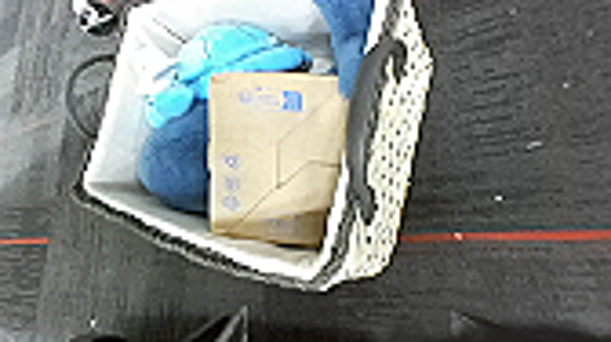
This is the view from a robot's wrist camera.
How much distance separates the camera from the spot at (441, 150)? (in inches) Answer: Looks like 14.9 inches.
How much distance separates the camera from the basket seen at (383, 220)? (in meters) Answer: The depth is 0.327 meters.
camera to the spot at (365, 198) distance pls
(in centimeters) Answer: Roughly 24.6 centimeters.
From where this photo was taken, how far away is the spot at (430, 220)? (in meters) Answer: That's 0.372 meters.
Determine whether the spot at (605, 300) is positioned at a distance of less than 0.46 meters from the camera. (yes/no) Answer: Yes.
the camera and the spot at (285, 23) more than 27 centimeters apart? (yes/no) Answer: Yes.
